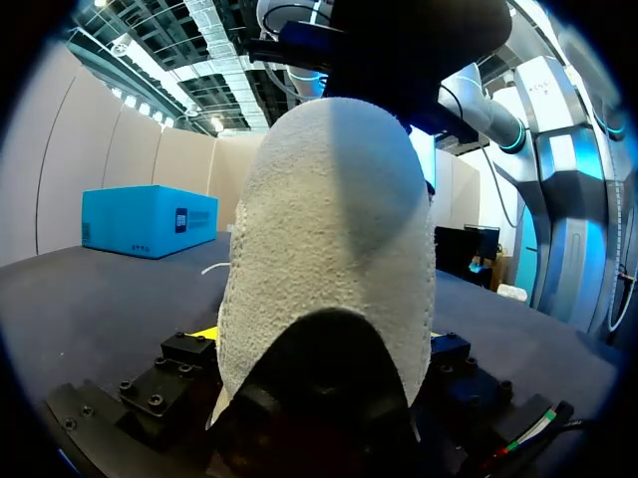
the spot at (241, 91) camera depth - 139 inches
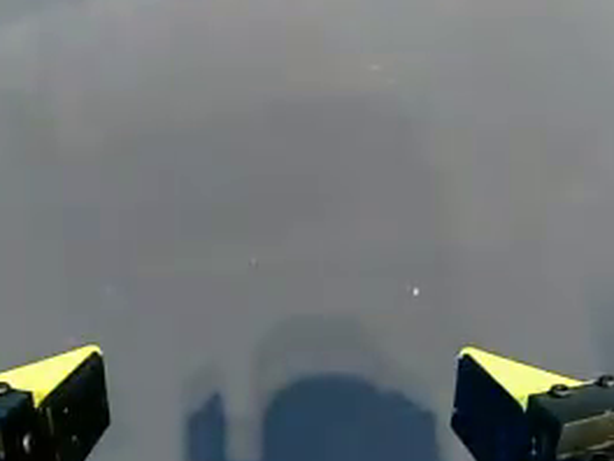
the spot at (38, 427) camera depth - 3 inches
